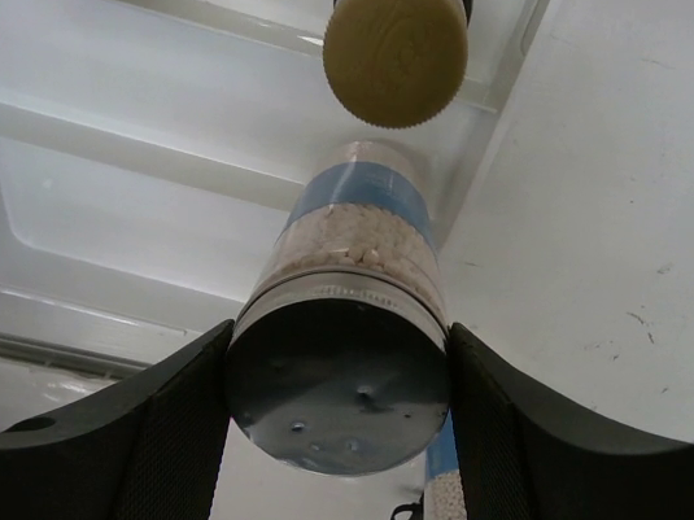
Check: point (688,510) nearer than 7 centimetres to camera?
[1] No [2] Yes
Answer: [2] Yes
